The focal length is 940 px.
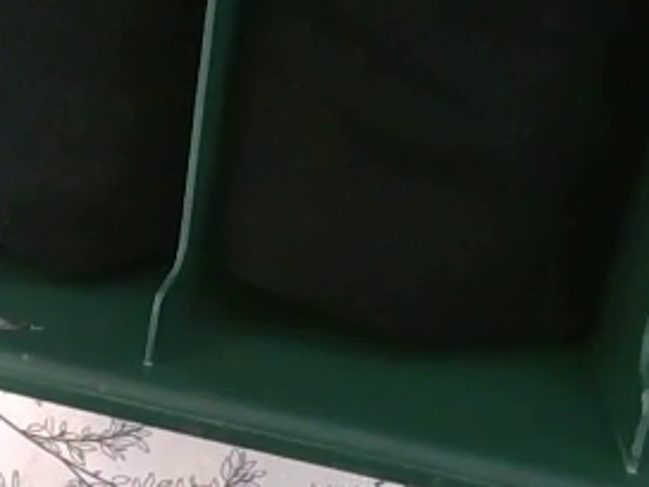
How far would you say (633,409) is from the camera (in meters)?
0.114

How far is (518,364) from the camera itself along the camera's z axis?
13.2 cm

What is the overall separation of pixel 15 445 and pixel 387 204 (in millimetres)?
130

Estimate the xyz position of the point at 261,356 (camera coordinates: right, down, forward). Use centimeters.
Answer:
(-0.8, 1.5, 12.3)

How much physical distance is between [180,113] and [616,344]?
0.212ft

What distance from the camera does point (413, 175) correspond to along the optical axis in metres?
0.124

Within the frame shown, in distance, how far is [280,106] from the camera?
123 mm

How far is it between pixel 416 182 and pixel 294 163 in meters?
0.016

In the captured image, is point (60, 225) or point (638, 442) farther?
point (60, 225)

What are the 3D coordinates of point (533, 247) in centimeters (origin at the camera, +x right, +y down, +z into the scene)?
(2.7, 0.1, 12.8)

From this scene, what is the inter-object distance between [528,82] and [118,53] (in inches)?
2.06

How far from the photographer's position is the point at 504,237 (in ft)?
0.418

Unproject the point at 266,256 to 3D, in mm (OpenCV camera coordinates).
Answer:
(-8, 2, 128)

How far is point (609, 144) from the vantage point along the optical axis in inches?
4.96

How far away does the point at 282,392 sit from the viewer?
4.55 inches

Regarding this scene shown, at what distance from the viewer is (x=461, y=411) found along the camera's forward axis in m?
0.118

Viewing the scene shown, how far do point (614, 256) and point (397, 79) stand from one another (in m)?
0.039

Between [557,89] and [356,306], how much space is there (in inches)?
1.44

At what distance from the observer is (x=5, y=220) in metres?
0.133
